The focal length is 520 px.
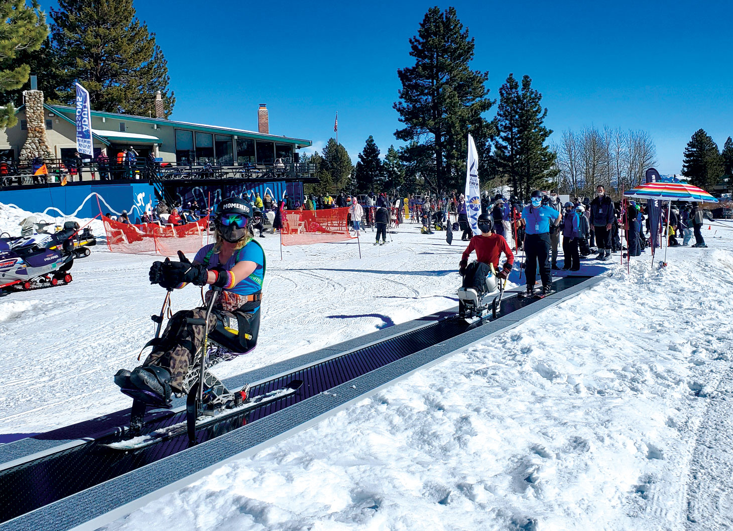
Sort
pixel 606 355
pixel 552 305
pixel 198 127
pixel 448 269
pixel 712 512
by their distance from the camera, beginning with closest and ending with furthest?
pixel 712 512 < pixel 606 355 < pixel 552 305 < pixel 448 269 < pixel 198 127

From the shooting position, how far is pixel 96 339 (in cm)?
679

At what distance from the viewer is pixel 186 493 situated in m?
3.00

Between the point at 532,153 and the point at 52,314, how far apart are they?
4005cm

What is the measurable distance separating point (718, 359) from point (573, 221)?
24.2ft

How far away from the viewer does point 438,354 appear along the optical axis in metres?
5.70

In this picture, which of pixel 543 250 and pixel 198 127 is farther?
pixel 198 127

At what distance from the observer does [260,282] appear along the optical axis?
390 centimetres

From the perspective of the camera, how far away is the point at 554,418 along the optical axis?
4012 millimetres

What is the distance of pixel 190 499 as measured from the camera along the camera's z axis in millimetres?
2943

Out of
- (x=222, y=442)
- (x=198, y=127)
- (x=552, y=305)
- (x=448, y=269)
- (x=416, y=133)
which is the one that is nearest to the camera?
(x=222, y=442)

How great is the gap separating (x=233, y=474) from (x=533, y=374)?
309 centimetres

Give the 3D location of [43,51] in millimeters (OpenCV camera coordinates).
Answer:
(-22043, -14593, 35531)

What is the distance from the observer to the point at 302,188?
3559 centimetres

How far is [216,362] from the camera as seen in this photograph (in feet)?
12.6

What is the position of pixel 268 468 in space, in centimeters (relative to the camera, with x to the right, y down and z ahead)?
(-61, 128, 328)

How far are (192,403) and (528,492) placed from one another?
219 cm

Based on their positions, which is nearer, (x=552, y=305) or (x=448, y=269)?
(x=552, y=305)

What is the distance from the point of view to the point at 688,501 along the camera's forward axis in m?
2.90

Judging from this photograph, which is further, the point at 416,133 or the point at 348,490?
the point at 416,133

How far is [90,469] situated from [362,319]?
4765 millimetres

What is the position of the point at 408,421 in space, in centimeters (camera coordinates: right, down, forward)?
(33, 120, 402)

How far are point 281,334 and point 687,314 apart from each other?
5.83 m
